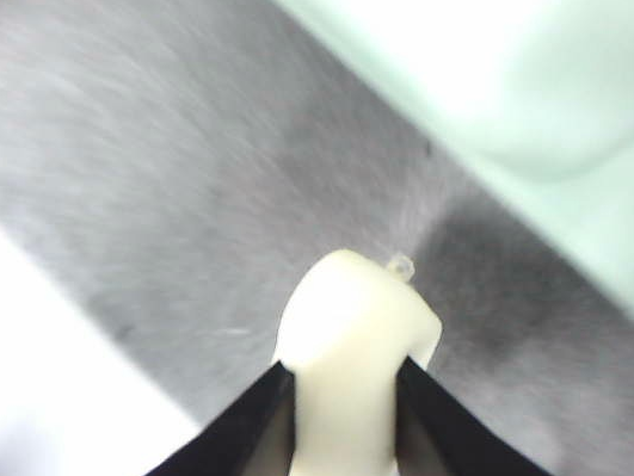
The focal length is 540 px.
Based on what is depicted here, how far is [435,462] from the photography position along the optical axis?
0.271 ft

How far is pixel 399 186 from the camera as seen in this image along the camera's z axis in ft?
0.626

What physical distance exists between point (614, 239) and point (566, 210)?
1.2 cm

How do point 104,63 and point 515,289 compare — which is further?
point 104,63

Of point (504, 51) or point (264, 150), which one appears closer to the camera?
point (504, 51)

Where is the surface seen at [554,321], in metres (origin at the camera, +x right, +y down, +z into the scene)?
(0.080, 0.028, 0.179)

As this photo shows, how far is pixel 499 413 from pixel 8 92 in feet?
0.768

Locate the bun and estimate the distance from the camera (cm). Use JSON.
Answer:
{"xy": [350, 352], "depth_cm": 10.9}

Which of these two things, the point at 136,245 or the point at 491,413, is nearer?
the point at 491,413

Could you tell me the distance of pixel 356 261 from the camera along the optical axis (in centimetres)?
12.4

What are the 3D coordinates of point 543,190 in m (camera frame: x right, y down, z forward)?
(0.054, -0.011, 0.125)

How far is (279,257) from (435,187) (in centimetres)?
6.4

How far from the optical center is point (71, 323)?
9.22 inches

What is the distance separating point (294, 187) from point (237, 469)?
13.5 centimetres

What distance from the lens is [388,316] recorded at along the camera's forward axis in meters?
0.113

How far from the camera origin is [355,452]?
109mm

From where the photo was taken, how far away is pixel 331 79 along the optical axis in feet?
0.639

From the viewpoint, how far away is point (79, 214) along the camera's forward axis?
22.8cm
